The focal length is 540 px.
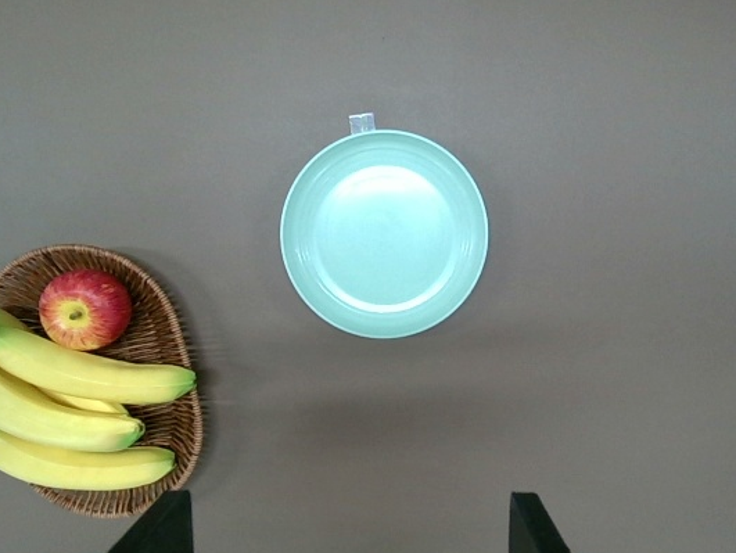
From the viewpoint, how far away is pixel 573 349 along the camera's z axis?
538mm

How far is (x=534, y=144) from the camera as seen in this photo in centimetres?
52.2

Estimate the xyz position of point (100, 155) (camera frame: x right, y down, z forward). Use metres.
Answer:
(-0.263, -0.118, 0.541)

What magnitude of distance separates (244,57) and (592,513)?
1.918 ft

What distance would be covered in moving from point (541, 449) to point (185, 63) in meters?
0.526

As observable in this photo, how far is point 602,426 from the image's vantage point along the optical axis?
54.3 centimetres

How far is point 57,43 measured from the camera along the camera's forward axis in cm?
53.3

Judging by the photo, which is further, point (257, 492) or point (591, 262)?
point (257, 492)

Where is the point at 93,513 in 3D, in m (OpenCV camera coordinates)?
(-0.280, 0.242, 0.544)

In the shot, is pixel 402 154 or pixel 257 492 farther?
pixel 257 492

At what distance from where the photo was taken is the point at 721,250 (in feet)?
1.713

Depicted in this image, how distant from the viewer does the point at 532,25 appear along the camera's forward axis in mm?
512

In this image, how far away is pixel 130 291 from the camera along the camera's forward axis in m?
0.529

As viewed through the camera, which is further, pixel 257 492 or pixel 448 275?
pixel 257 492

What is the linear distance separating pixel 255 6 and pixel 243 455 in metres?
0.447

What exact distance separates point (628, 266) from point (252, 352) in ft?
1.277

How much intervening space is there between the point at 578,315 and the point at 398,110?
10.68 inches

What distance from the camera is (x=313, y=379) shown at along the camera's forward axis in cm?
55.2

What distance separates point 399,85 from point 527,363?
0.304 meters

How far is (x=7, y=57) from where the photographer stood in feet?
1.760

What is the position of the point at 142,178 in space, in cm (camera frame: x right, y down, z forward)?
(-22.2, -9.7, 54.1)
